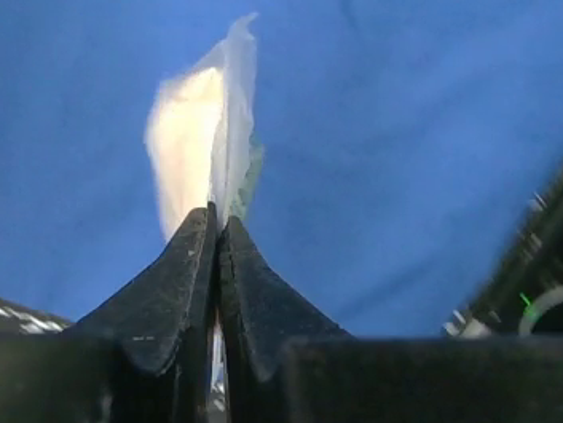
Compute the depth of pixel <415, 142> in camera coordinates. Use centimeters. Tell me briefly.
=> Close to 37.1 centimetres.
From the camera, how far is pixel <375, 203>? Use centimeters. Tell me briefly.
=> About 38.7 centimetres from the camera.
Can you tell me which is farther away, pixel <431, 39> or pixel <206, 99>? Answer in a sentence.
=> Pixel <431, 39> is further away.
